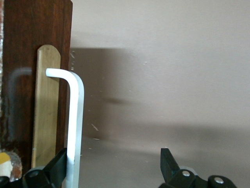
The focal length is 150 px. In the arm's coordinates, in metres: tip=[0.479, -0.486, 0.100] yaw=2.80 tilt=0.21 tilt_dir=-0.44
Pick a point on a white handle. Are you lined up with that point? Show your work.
White handle: at (76, 117)
Going straight down, the gripper lands at: (133, 126)
Offset right in the picture: about -0.024 m
Offset up in the picture: about 0.047 m
Picture right, in the arm's axes = (cos(yaw), sin(yaw)) = (cos(2.80), sin(2.80)) = (-0.942, 0.335)
Picture up, in the arm's axes = (-sin(yaw), cos(yaw)) = (-0.335, -0.942)
Move = offset right * picture right + offset up * picture up = -0.024 * (-0.942, 0.335) + 0.047 * (-0.335, -0.942) = (0.007, -0.052) m
Target = tip + move = (0.479, -0.486) + (0.007, -0.052) = (0.486, -0.538) m
Distance to move = sqrt(0.007^2 + (-0.052)^2) = 0.052 m
Lined up (within 0.02 m)? 0.052 >= 0.02, so no
